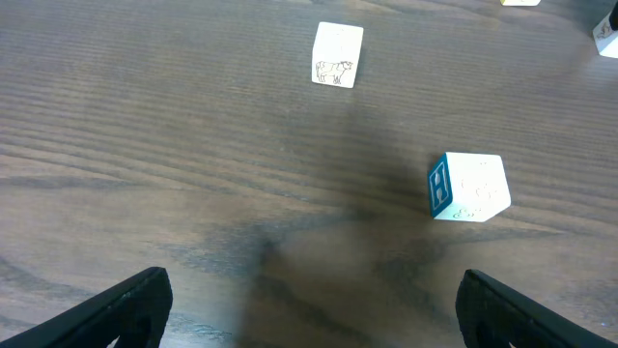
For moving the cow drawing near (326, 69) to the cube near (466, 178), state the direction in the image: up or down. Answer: down
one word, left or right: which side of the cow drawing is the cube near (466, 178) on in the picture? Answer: right
